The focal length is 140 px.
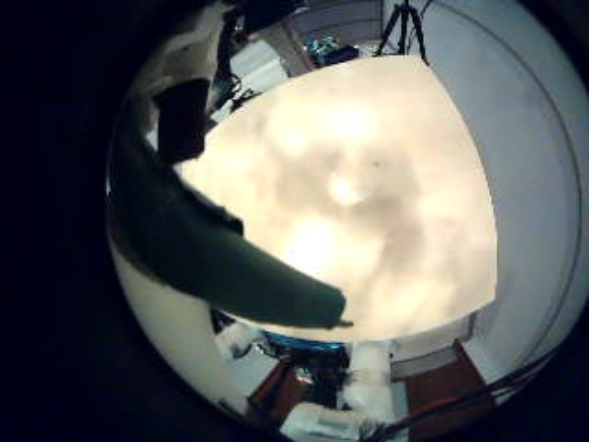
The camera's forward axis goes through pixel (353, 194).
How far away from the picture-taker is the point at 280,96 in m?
0.340

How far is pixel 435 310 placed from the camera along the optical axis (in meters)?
0.213

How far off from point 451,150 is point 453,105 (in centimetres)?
14.1

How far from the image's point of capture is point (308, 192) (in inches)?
10.76

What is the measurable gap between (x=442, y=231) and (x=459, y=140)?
0.676 ft

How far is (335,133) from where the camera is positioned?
0.939 ft

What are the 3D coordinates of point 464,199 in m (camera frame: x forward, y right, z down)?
(0.239, 0.230, 0.011)

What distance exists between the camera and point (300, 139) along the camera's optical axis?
0.296 meters

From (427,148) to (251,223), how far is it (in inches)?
17.37

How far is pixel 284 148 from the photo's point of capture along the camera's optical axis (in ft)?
0.980

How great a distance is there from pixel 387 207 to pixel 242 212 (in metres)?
0.355

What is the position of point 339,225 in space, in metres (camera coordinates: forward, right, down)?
(0.255, -0.027, 0.058)

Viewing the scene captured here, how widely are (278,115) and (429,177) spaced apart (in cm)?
41.3

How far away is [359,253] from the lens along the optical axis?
0.247m

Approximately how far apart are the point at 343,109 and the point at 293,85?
223mm

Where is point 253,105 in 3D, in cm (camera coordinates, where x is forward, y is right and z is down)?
(35.9, -35.0, -30.9)

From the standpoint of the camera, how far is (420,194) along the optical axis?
0.253m

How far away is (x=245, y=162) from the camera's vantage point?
12.44 inches
